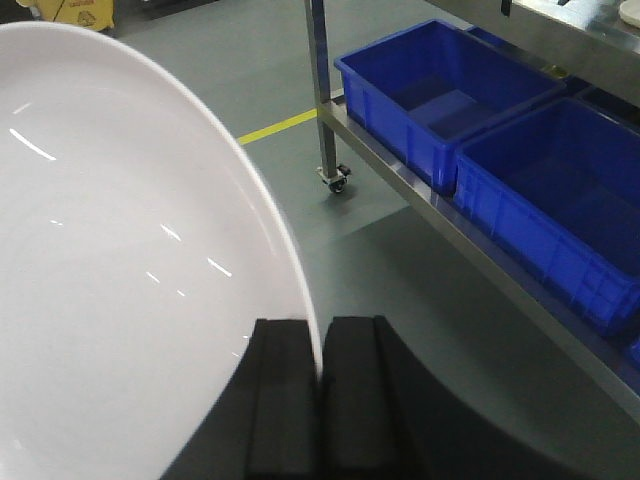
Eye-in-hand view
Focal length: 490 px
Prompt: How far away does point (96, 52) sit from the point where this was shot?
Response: 5.4 inches

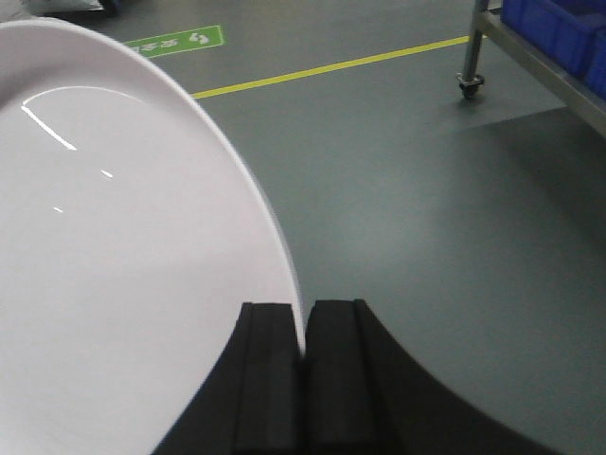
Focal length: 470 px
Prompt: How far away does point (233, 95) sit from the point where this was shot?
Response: 88.6 inches

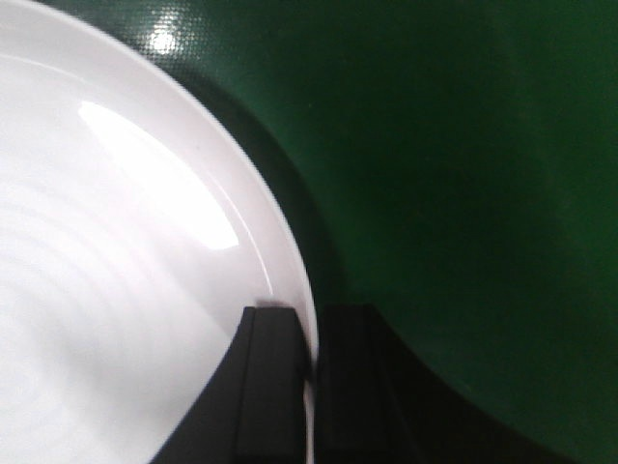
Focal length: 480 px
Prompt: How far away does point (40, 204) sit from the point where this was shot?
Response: 5.7 inches

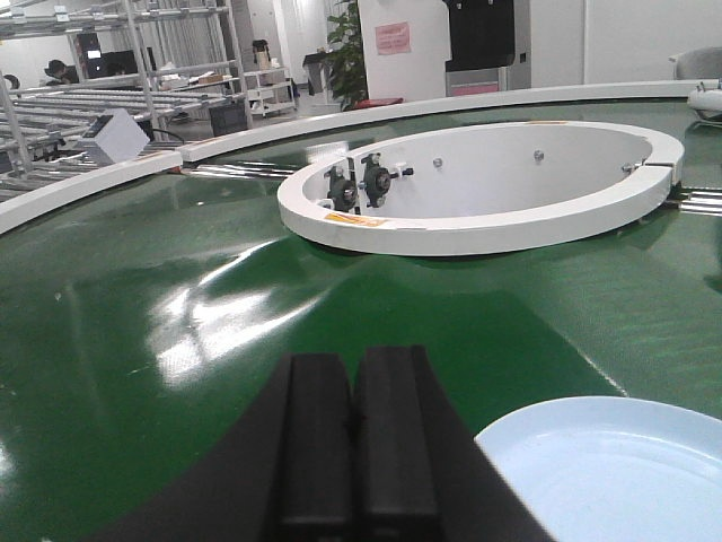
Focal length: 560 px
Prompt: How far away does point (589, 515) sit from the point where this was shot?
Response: 11.3 inches

